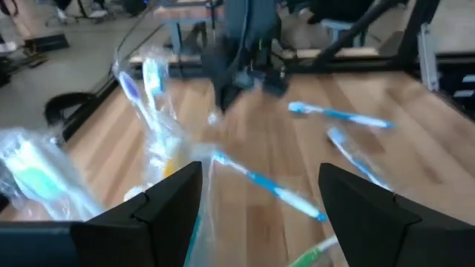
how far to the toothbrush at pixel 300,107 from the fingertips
39.3 cm
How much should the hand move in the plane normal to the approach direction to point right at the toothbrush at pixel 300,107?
right by 11.1 cm / down by 5.6 cm
